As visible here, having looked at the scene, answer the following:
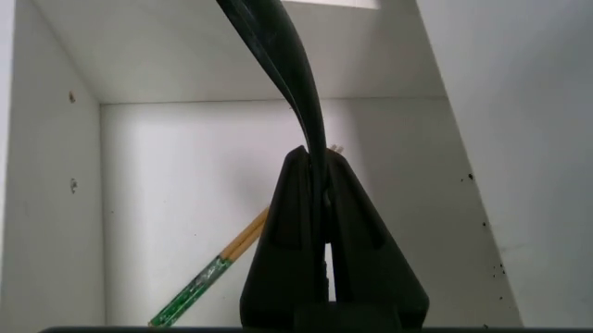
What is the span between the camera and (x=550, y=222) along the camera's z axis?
115mm

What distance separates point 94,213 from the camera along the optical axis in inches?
9.12

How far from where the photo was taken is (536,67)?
0.116m

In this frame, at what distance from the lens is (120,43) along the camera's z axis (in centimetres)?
20.5

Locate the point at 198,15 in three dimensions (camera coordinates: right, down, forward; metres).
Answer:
(-0.062, -0.100, 0.195)

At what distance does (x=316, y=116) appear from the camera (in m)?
0.096

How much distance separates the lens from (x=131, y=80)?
24.3 centimetres

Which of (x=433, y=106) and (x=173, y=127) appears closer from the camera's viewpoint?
(x=173, y=127)

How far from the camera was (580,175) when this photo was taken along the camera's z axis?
10.6 cm

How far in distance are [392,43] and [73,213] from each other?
0.882 feet

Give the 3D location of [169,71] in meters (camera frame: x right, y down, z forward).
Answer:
(-0.101, -0.078, 0.243)

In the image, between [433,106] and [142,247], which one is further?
[433,106]

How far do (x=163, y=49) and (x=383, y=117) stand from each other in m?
0.231

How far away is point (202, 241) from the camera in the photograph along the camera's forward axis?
26.2 cm

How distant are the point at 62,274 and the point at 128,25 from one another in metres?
0.158

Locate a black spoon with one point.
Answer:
(287, 65)

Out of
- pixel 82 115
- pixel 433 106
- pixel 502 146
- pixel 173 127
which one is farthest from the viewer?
pixel 433 106

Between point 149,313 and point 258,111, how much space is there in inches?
8.00
